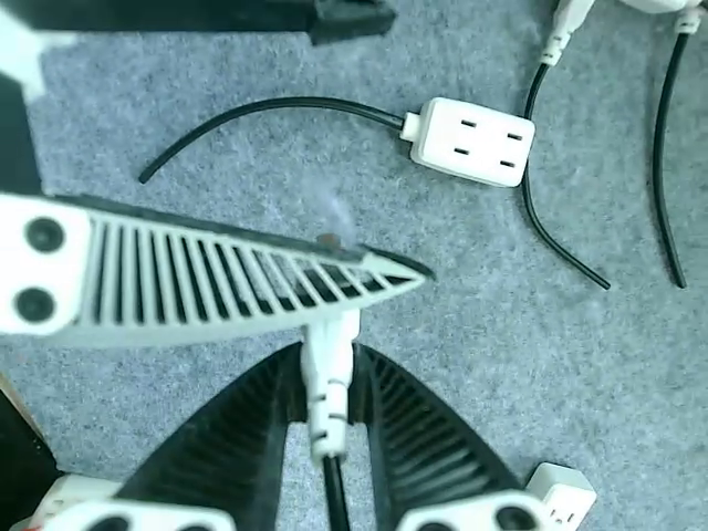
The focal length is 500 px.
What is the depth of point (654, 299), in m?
0.271
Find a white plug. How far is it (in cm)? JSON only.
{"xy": [476, 143], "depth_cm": 21.8}
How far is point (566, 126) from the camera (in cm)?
24.2
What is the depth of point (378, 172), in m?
0.236
